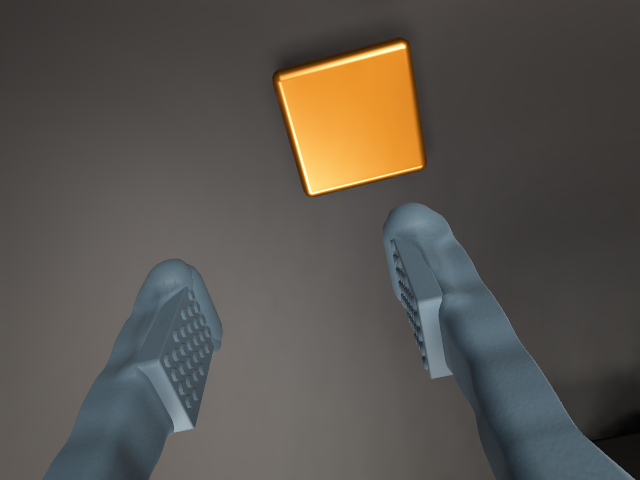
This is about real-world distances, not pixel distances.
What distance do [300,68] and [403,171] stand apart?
76 mm

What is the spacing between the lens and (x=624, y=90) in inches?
10.10

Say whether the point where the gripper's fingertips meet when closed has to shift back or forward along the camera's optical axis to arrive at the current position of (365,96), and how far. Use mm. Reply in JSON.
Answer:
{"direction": "forward", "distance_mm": 103}

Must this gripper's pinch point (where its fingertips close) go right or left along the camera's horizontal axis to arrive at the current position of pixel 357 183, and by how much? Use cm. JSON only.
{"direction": "right", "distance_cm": 2.7}

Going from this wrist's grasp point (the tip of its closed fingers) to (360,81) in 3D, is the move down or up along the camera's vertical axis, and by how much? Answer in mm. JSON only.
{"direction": "up", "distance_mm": 89}

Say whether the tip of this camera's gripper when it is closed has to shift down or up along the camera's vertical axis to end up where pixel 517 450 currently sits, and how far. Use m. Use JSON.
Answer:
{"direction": "down", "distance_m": 0.018}

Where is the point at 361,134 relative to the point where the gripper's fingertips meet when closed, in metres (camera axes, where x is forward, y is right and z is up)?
(0.112, 0.028, 0.066)

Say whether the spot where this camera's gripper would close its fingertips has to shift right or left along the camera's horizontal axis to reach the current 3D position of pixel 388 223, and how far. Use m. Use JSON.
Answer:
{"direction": "right", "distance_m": 0.024}

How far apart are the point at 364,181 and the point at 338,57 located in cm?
6.5

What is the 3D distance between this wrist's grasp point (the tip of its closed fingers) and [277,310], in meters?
0.19

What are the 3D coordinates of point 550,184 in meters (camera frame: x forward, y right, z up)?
(0.281, 0.136, 0.033)

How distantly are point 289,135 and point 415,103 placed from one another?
0.07 meters

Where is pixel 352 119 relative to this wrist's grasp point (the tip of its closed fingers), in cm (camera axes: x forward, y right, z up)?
(10.8, 2.3, 7.3)

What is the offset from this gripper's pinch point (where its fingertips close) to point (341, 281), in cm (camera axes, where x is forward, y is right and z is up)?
(17.2, 2.0, -1.6)

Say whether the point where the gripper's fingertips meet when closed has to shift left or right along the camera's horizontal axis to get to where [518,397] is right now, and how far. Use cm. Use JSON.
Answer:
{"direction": "right", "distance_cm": 3.6}

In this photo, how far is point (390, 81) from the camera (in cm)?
23.5

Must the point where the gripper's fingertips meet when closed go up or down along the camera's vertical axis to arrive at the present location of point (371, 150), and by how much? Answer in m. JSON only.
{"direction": "up", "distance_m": 0.058}

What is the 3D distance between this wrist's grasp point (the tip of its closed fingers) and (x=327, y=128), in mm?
130

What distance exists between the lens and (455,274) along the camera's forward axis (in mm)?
104

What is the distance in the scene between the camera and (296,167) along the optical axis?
0.27m
